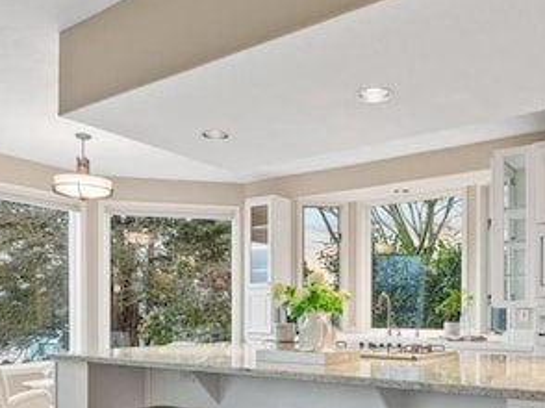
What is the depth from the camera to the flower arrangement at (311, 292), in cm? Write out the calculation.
Edges: (273, 295), (349, 295)
Actual span across the view ≈ 35.2 cm
Apparent span = 349 - 273 = 76 px
Focal length ≈ 580 px
Depth = focal length · actual span / apparent span = 580 · 35.2 / 76 = 268.6 cm
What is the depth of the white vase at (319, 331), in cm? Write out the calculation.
Edges: (316, 312), (316, 351)
Actual span across the view ≈ 17.5 cm
Apparent span = 351 - 312 = 39 px
Depth = focal length · actual span / apparent span = 580 · 17.5 / 39 = 260.3 cm
